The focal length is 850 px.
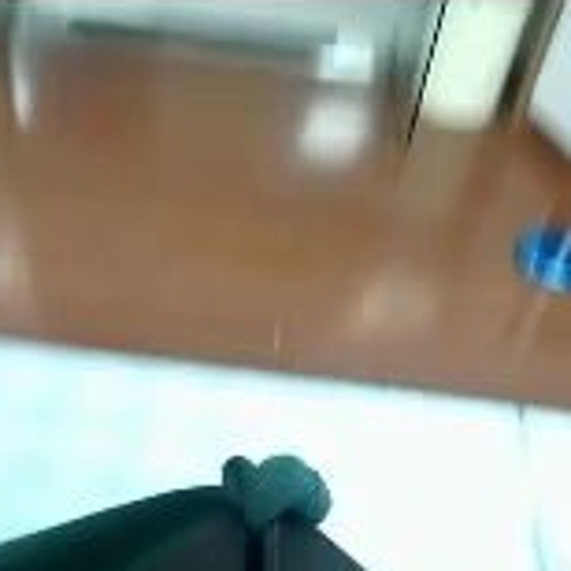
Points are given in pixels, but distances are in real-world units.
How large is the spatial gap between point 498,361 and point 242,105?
2.059 ft

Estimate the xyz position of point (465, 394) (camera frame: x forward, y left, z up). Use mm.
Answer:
(942, -199, -121)

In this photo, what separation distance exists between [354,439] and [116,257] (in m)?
0.39

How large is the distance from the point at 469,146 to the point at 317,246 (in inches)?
15.11

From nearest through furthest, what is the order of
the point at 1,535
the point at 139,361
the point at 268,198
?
the point at 1,535 < the point at 139,361 < the point at 268,198

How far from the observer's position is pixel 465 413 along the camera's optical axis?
890mm

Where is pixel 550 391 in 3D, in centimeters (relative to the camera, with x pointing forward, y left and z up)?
(96.0, -29.7, -11.9)

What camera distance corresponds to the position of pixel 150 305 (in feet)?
3.22

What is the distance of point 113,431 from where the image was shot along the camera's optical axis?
2.678 feet

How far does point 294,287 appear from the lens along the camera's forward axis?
1.04 metres

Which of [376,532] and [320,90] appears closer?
[376,532]

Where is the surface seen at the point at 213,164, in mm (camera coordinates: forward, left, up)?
(1231, 104, 172)

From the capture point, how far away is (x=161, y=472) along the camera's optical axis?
2.580 feet

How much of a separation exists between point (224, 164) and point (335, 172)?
16.1cm

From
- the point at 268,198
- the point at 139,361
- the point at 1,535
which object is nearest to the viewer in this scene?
the point at 1,535

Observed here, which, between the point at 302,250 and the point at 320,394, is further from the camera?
the point at 302,250

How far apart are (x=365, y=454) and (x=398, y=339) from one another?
0.646 feet

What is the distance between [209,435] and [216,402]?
4.4 centimetres

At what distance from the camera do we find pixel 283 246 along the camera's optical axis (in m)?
1.10

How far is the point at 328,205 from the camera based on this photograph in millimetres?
1184

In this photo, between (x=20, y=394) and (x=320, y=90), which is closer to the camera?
(x=20, y=394)

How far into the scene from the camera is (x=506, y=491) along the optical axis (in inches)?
32.28

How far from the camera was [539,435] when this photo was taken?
881 mm
